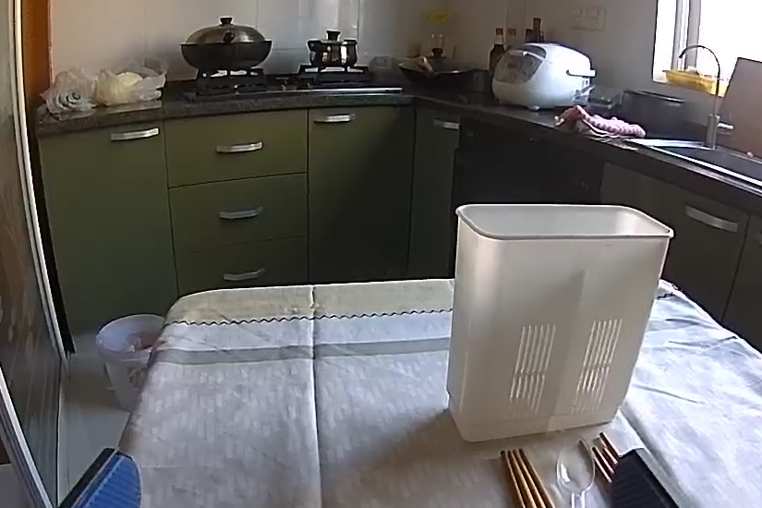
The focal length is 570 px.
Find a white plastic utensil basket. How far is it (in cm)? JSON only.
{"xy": [554, 287], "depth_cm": 34.3}
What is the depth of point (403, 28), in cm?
233.8
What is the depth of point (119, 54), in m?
1.878
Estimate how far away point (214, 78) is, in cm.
188.0
